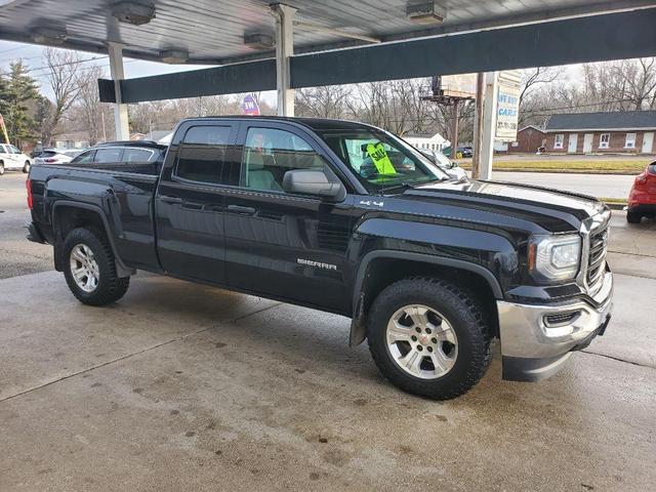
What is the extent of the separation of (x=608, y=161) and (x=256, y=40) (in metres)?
38.1

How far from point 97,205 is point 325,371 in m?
2.96

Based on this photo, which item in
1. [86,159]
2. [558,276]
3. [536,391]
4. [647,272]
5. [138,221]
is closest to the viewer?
[558,276]

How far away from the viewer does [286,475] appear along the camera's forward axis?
2.81 metres

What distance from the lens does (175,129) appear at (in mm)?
5004

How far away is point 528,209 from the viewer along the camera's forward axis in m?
3.31

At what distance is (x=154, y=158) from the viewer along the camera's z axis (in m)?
7.96

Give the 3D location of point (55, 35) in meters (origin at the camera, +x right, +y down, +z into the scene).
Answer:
(-6.92, -5.36, 13.31)

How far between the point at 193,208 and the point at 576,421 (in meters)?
3.39

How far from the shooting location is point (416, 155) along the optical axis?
4.77m

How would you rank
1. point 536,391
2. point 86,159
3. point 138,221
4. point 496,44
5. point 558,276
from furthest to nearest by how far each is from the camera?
point 86,159
point 496,44
point 138,221
point 536,391
point 558,276

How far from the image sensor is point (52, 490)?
105 inches

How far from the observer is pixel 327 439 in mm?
3156

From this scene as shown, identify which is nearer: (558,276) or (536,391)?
(558,276)

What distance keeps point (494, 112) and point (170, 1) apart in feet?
25.6

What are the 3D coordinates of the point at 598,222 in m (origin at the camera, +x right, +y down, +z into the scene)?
(1.85, -0.16, 3.58)

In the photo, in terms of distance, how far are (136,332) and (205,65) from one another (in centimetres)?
1542

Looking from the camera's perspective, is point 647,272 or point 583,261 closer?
point 583,261

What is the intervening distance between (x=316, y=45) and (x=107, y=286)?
38.5 ft

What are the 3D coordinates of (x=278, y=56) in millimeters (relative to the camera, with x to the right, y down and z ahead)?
(-1112, -4229, 11703)

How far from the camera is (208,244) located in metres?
4.58

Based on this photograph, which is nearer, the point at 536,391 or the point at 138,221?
the point at 536,391

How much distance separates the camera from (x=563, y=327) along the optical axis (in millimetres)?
3182
